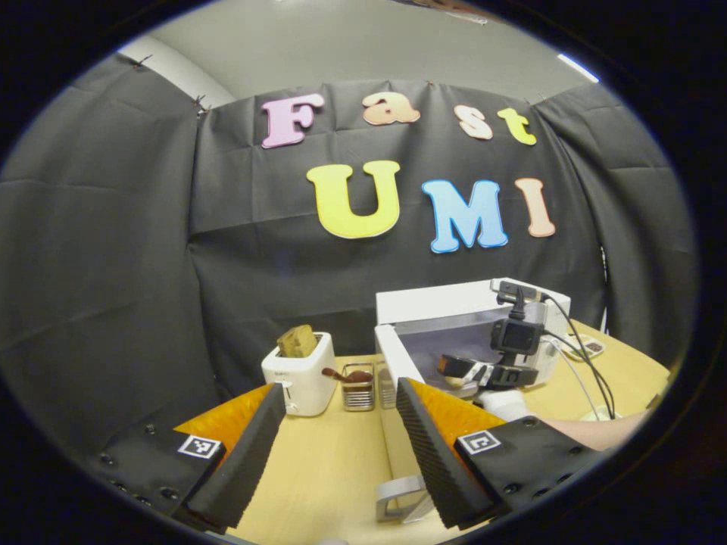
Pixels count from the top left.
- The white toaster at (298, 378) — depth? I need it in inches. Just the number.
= 18.4
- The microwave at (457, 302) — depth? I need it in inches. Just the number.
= 20.9
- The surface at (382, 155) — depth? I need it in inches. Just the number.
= 35.5
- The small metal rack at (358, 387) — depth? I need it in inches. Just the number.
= 20.5
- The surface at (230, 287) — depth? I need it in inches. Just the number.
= 32.0
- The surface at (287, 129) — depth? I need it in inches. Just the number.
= 34.5
